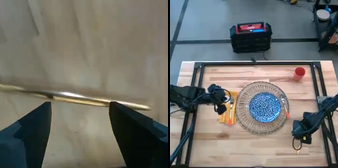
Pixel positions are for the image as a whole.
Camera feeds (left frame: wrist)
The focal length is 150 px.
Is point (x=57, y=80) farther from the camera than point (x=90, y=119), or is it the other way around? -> point (x=90, y=119)
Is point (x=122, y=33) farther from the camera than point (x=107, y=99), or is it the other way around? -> point (x=107, y=99)
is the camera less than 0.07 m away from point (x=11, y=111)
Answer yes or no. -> no
